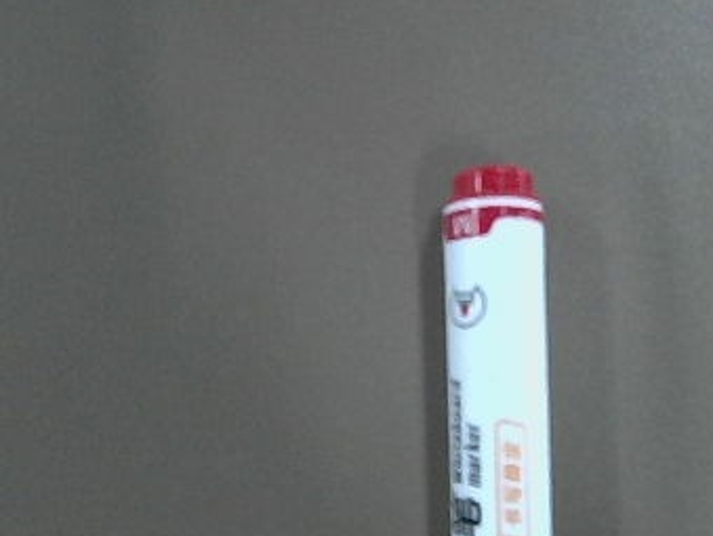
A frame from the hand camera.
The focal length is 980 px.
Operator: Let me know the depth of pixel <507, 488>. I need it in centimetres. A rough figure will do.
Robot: Its depth is about 13 centimetres.
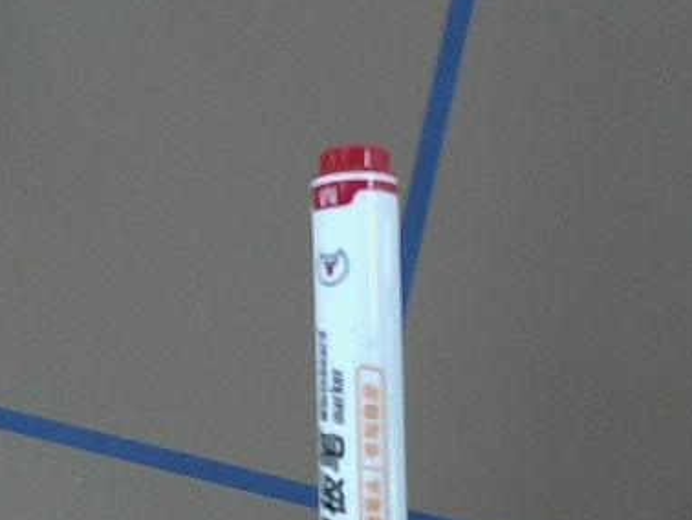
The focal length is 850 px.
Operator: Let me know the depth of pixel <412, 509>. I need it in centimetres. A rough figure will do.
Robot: Its depth is about 37 centimetres.
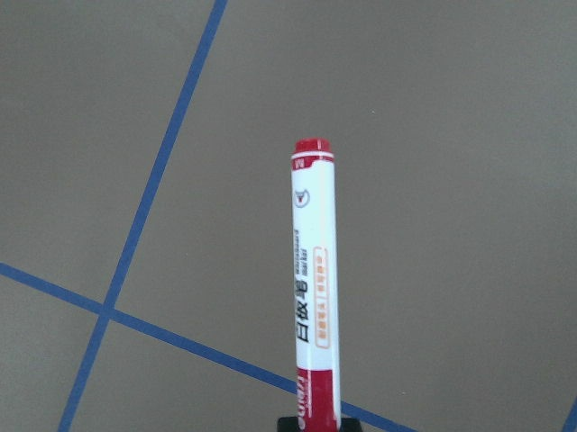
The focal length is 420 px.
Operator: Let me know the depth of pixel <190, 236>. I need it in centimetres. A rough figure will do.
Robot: Its depth is about 36 centimetres.
